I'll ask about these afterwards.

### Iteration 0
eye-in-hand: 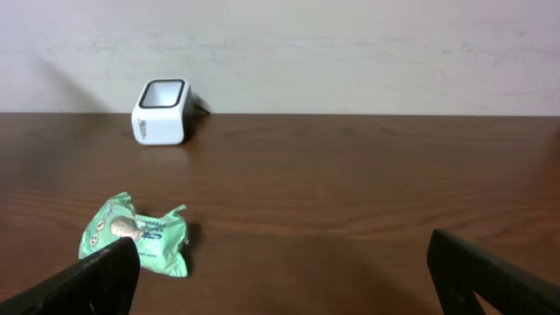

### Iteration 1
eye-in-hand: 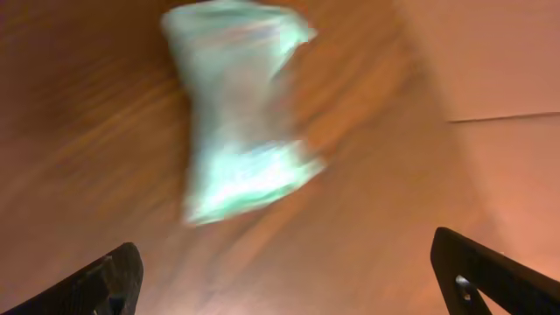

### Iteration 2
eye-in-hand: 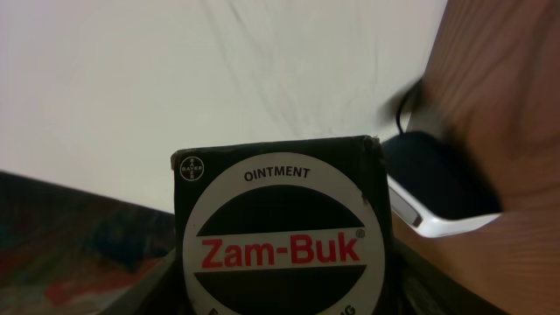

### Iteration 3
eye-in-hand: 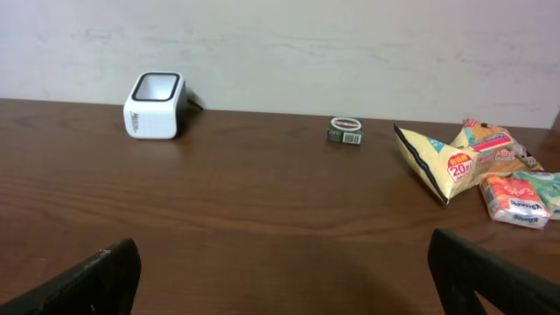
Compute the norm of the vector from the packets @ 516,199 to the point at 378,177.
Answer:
6.7 inches.
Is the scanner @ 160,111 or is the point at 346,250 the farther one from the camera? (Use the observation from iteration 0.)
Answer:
The scanner @ 160,111.
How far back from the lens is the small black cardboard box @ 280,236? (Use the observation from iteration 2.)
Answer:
3.0 inches.
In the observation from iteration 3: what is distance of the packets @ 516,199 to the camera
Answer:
14.3 inches.
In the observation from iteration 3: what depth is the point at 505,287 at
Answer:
2.5 inches.
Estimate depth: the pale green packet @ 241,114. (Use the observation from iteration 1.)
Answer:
7.4 inches.
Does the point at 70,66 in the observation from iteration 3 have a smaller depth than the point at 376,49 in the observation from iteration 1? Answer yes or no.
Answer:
No.
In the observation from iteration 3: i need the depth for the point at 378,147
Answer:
20.0 inches.
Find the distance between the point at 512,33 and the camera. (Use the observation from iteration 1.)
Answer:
9.8 inches.
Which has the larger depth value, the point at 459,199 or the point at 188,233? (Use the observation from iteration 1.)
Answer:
The point at 459,199.
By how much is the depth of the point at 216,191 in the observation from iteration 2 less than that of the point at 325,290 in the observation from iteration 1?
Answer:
5.4 inches.
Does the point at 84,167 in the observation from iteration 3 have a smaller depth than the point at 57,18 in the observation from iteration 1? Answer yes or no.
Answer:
No.
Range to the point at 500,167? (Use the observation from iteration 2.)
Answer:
9.0 inches.
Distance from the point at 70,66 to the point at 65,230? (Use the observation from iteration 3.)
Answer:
17.2 inches.
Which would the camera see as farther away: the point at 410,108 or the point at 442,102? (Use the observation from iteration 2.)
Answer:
The point at 410,108.
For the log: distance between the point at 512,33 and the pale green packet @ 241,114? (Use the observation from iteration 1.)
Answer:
10.0 inches.
